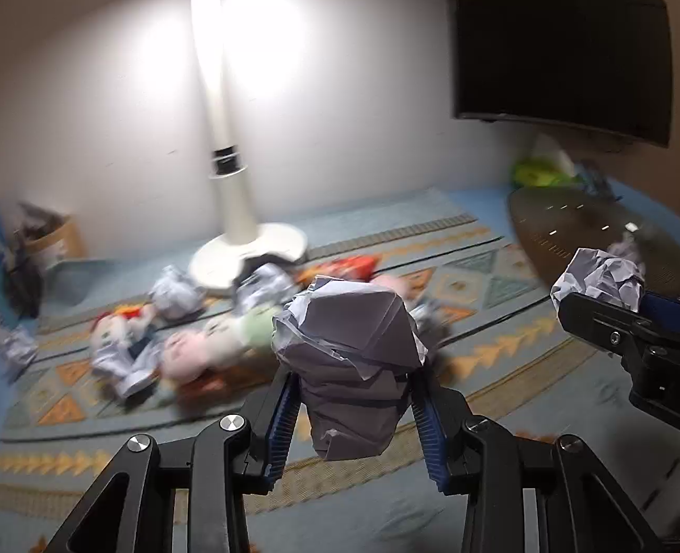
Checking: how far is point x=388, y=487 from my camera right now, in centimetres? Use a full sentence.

Relative to the camera, point x=388, y=487 sits at a depth of 16.9 centimetres.

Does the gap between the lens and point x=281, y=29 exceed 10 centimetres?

yes

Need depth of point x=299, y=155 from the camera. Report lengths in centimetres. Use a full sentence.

Looking through the camera, point x=299, y=155 is about 45.1 centimetres away.

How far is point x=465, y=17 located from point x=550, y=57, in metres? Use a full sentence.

The Euclidean distance from point x=465, y=17 to point x=550, y=57 measures 0.181 metres.

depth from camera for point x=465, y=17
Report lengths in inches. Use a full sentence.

The estimated depth of point x=465, y=17 from the camera is 11.7 inches.

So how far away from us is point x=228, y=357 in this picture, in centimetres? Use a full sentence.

From where the picture was taken, point x=228, y=357 is about 22.7 centimetres away.

